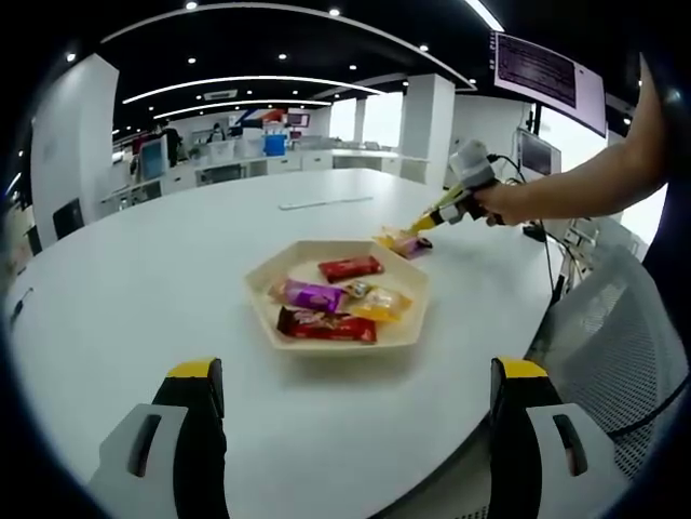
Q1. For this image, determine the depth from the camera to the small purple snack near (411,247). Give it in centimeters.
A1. 38.6 cm

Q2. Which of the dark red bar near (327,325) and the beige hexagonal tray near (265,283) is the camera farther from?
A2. The beige hexagonal tray

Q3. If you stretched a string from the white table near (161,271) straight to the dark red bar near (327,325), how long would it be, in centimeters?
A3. 31.4 cm

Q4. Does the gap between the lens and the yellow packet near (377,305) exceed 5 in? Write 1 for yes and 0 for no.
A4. 1

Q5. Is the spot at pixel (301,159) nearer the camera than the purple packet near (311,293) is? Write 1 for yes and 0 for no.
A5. 0

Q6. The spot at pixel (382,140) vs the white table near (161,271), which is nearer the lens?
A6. The white table near (161,271)

